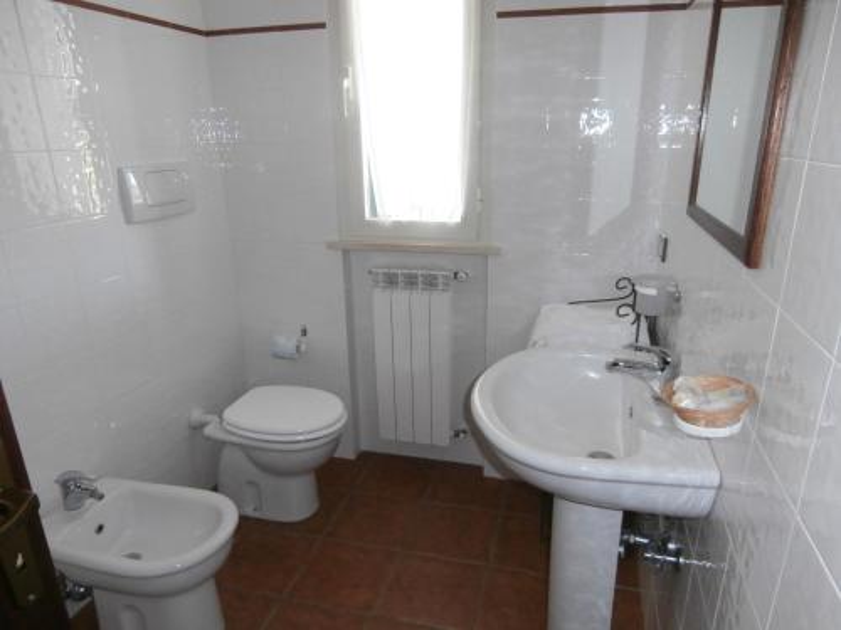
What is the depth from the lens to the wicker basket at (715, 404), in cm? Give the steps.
Edge pixels: (664, 399), (755, 399)
True size parallel to the image plane ≈ 15.7 cm
Size in pixels = 755 - 664 = 91 px
Focal length ≈ 590 px
Depth = focal length · true size / size in pixels = 590 · 15.7 / 91 = 101.8 cm
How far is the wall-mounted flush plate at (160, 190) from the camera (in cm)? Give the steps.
Edge pixels: (119, 194), (193, 194)
True size parallel to the image plane ≈ 25.4 cm
Size in pixels = 193 - 119 = 74 px
Depth = focal length · true size / size in pixels = 590 · 25.4 / 74 = 202.5 cm
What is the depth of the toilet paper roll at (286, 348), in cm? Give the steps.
Edge pixels: (271, 346), (306, 346)
True size parallel to the image plane ≈ 15.1 cm
Size in pixels = 306 - 271 = 35 px
Depth = focal length · true size / size in pixels = 590 · 15.1 / 35 = 254.5 cm
